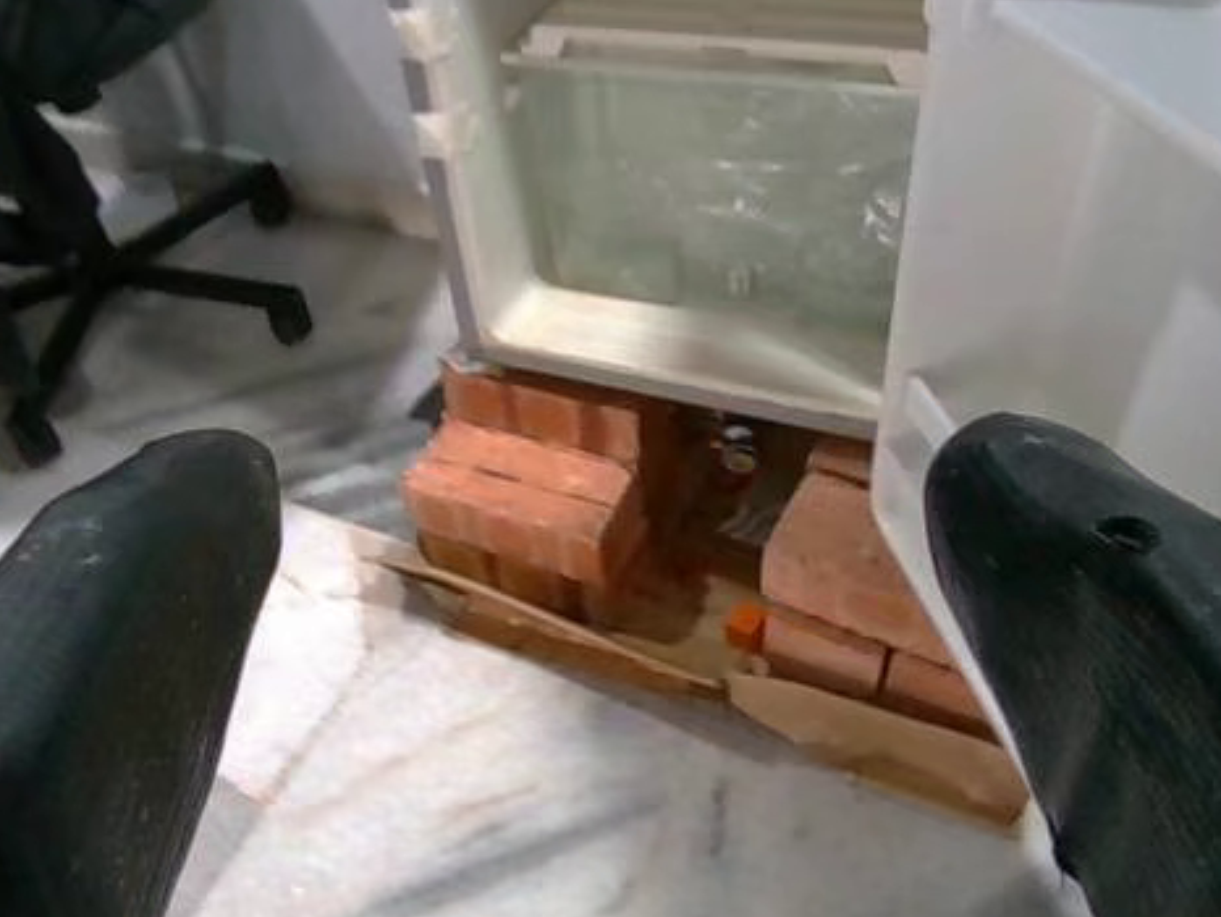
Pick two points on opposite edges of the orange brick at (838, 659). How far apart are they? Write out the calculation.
True size ~ 9.3 cm
Opposite edges: (765, 640), (884, 672)
Size in the image = sqrt((884 - 765)**2 + (672 - 640)**2) = 123 px
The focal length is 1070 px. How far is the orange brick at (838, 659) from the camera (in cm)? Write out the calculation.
Distance = focal length * true size / size in the image = 1070 * 9.3 / 123 = 80.9 cm
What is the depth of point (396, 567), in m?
1.029
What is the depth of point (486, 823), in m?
0.881
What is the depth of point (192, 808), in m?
0.081
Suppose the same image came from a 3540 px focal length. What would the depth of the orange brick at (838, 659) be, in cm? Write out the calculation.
Distance = focal length * true size / size in the image = 3540 * 9.3 / 123 = 267.7 cm
